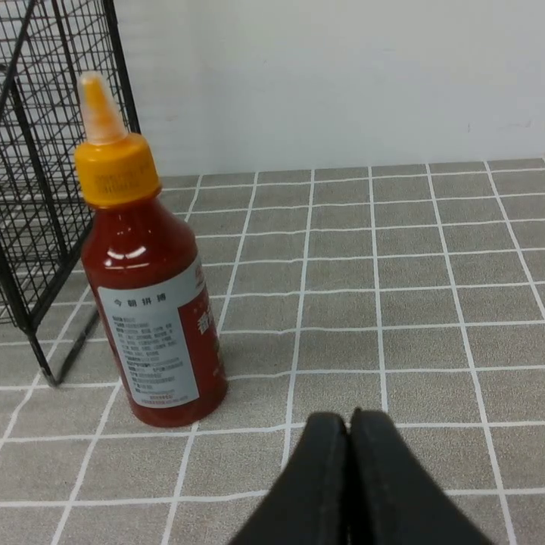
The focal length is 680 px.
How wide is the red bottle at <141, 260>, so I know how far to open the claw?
Looks like 2.0 in.
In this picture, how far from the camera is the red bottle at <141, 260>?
Roughly 12.0 in from the viewpoint.
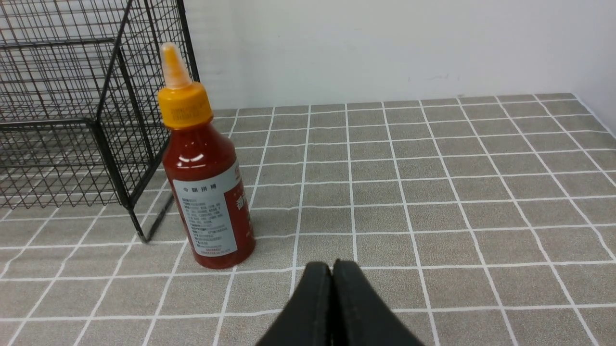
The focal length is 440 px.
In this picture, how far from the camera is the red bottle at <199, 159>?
Roughly 12.0 in from the viewpoint.
